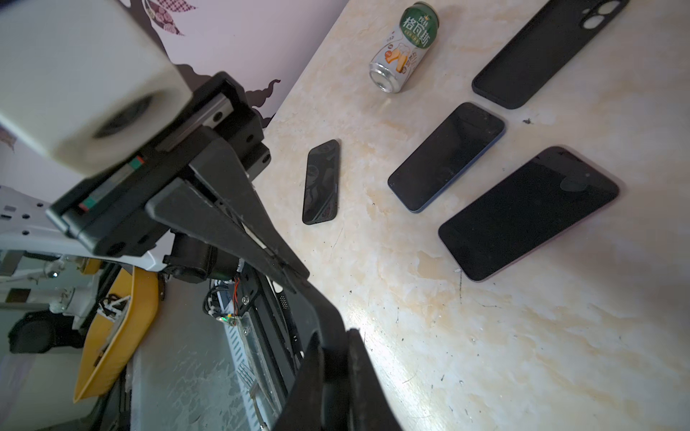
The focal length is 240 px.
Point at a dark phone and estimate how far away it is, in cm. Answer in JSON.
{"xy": [320, 210], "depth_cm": 42.4}
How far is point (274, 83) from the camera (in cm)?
68.8
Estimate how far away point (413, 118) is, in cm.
37.7
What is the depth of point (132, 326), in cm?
63.1
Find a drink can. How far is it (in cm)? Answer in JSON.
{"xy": [408, 42], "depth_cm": 36.2}
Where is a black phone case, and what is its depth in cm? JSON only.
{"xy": [552, 38], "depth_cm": 28.8}
